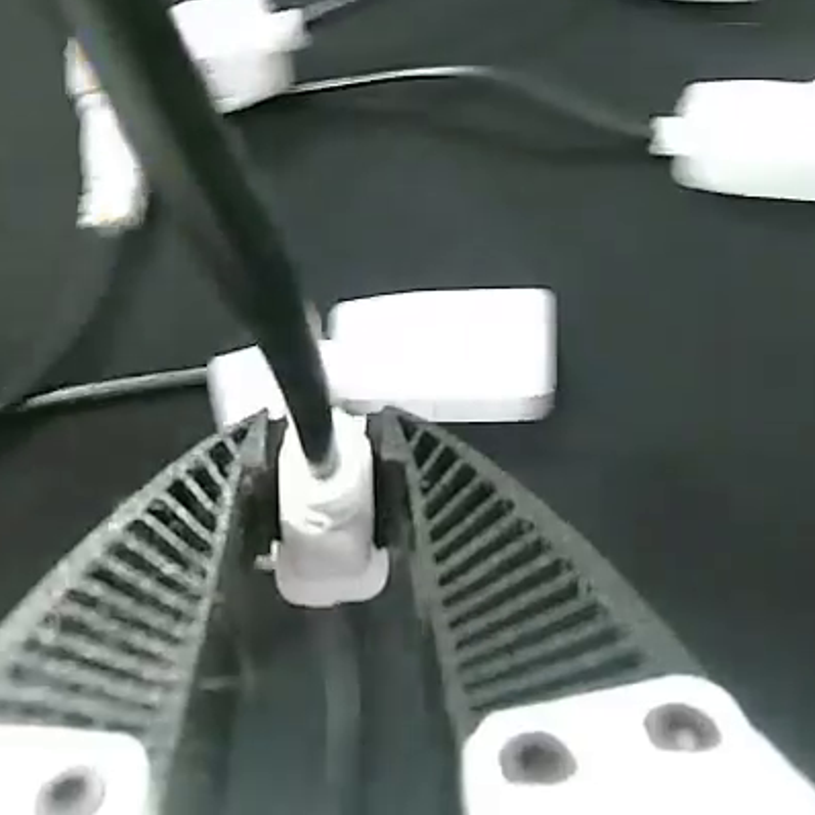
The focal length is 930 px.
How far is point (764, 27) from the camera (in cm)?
29.7
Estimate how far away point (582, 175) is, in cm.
27.2
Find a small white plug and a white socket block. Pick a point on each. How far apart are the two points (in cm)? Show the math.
Small white plug: at (322, 527), depth: about 12.2 cm
White socket block: at (437, 357), depth: about 22.5 cm
Offset across the image: about 2.6 cm
Depth offset = 22.5 - 12.2 = 10.3 cm
Distance = sqrt(offset across the image^2 + depth offset^2) = sqrt(2.6^2 + 10.3^2) = 10.6 cm
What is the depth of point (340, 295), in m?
0.254
